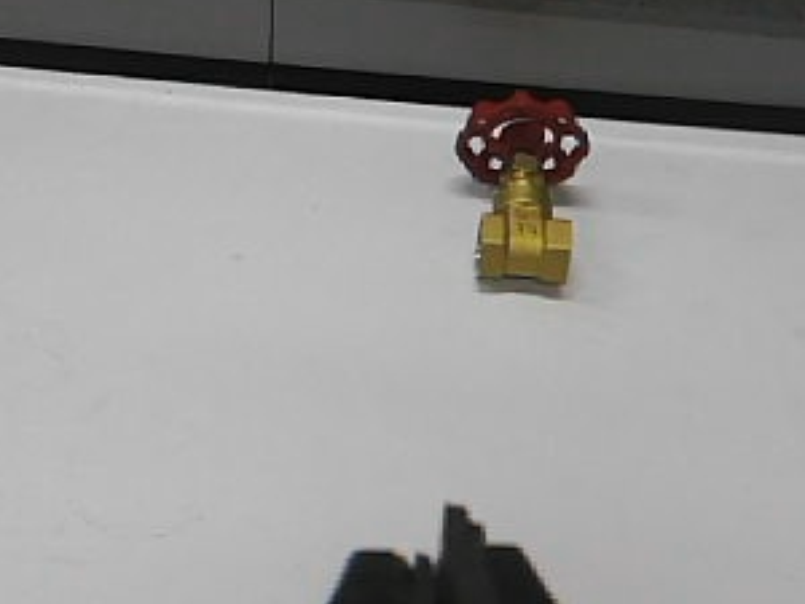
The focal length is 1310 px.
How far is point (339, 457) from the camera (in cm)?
42.4
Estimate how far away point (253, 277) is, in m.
0.485
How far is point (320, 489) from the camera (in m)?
0.414
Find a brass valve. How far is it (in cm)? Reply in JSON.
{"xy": [521, 143], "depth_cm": 51.3}
